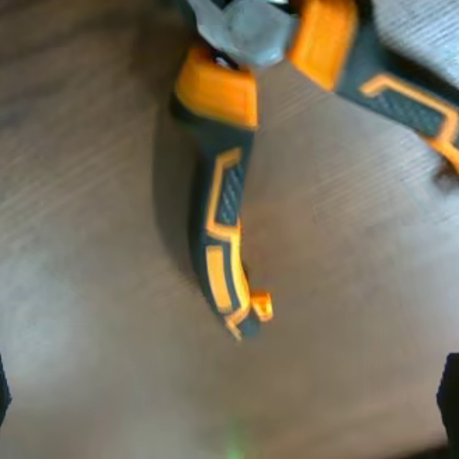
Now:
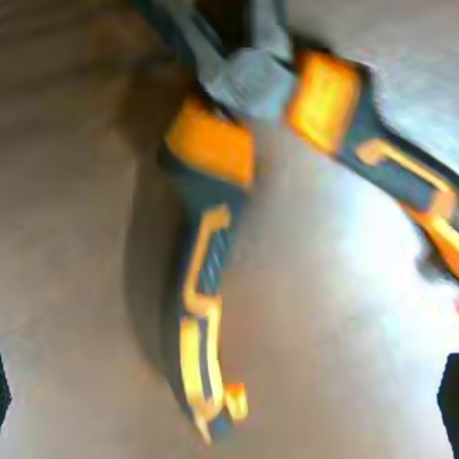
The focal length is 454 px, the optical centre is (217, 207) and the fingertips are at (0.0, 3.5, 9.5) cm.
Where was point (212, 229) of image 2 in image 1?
[224, 168]
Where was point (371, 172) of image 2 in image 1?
[374, 103]
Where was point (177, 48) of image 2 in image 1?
[176, 3]
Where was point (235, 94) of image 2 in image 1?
[235, 42]
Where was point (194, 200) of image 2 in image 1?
[205, 145]
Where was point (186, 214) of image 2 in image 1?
[200, 156]
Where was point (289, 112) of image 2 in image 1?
[290, 53]
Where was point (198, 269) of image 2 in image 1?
[216, 204]
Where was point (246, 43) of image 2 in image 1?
out of view
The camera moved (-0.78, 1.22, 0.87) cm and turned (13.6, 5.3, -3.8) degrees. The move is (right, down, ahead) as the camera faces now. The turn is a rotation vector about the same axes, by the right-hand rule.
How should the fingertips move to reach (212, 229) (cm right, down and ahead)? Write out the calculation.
Same point in image 1: (224, 168)
Lens distortion: small
Without the rotation = (224, 168) rotated by (-13.6, -5.3, 3.8) degrees = (181, 276)
Parallax in y = 276 - 229 = 47 px
Pixels from centre = 276 - 207 = 69 px
Depth = (focal length * move down - pixels from centre * move ahead) / parallax = (454 * 1.22 - 69 * 0.87) / 47 = (553.88 - 60.03) / 47 = 493.85 / 47 = 10.5 cm
Right of the camera = (x - centre x) * depth / focal length = (212 - 217) * 10.5 / 454 = -0.1 cm
Down from the camera = (y - centre y) * depth / focal length = (229 - 207) * 10.5 / 454 = 0.5 cm
From the fingertips = (right, down, depth) - fingertips = (-0.1, 0.5, 10.5) - (0.0, 3.5, 9.5) = (-0.1, -3.0, 1.0) cm
If I closed now, would that point be between the fingertips? no
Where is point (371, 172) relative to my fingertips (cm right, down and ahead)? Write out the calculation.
Same point in image 1: (374, 103)
Lens distortion: small
Without the rotation = (374, 103) rotated by (-13.6, -5.3, 3.8) degrees = (328, 222)
Parallax in y = 222 - 172 = 50 px
Pixels from centre = 222 - 207 = 15 px
Depth = (focal length * move down - pixels from centre * move ahead) / parallax = (454 * 1.22 - 15 * 0.87) / 50 = (553.88 - 13.05) / 50 = 540.83 / 50 = 10.8 cm
Right of the camera = (x - centre x) * depth / focal length = (371 - 217) * 10.8 / 454 = 3.7 cm
Down from the camera = (y - centre y) * depth / focal length = (172 - 207) * 10.8 / 454 = -0.8 cm
From the fingertips = (right, down, depth) - fingertips = (3.7, -0.8, 10.8) - (0.0, 3.5, 9.5) = (3.7, -4.3, 1.3) cm
If I closed now, would that point be between the fingertips? no
